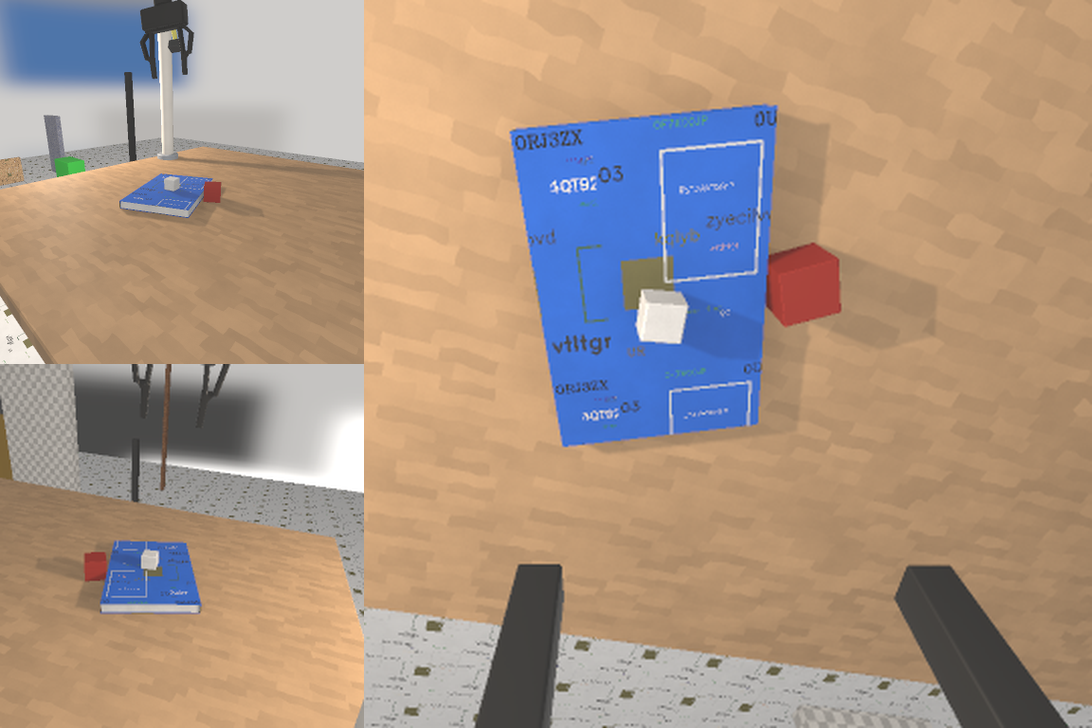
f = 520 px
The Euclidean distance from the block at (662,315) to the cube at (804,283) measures 103 millimeters.
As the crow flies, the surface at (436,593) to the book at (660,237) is 441 millimeters.
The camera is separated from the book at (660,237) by 362 millimeters.
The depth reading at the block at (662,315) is 359 millimeters.
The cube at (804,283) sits 385 millimeters from the camera.
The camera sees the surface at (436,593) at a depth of 492 millimeters.
